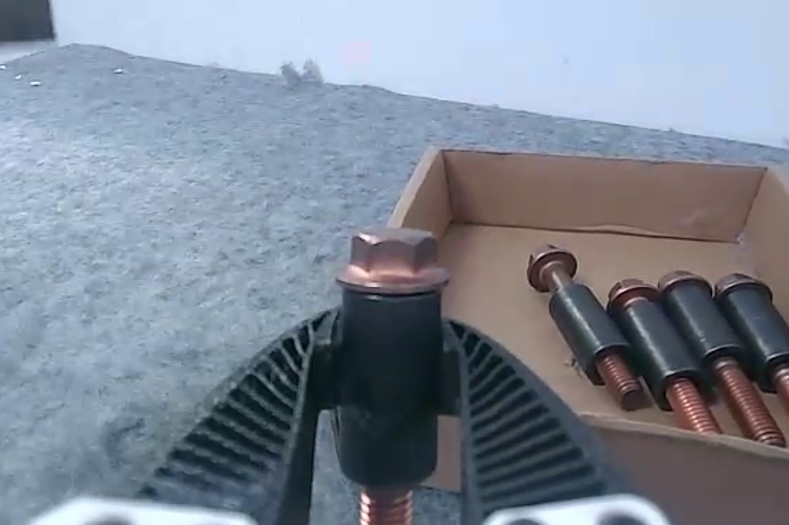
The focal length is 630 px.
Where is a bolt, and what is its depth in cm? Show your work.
Position in the image: (552, 266)
Endpoints: (568, 341), (606, 318)
Size in the image = √((606 − 568)² + (341 − 318)²) = 44 px
True size ≈ 1.6 cm
Depth = focal length × true size ÷ size in the image = 630 × 1.6 ÷ 44 = 22.9 cm
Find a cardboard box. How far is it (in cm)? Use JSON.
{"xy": [646, 219], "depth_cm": 28.2}
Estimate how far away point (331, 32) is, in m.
0.490
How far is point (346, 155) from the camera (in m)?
0.387
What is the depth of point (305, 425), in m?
0.095
